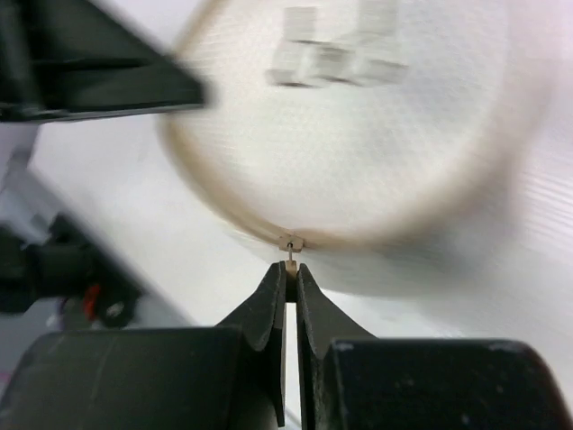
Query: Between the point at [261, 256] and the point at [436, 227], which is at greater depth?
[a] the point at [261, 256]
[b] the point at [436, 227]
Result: [a] the point at [261, 256]
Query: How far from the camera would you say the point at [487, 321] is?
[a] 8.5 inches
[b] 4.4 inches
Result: [a] 8.5 inches
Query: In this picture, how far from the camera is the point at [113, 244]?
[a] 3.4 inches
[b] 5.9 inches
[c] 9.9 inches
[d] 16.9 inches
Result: [d] 16.9 inches
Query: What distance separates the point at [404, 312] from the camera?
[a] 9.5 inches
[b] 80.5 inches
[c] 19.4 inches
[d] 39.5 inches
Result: [a] 9.5 inches
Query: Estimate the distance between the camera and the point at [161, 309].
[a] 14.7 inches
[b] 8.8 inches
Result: [a] 14.7 inches
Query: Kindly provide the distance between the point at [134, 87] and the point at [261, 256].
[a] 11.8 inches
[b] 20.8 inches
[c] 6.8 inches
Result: [c] 6.8 inches
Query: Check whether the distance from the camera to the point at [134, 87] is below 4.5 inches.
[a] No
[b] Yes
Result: [a] No
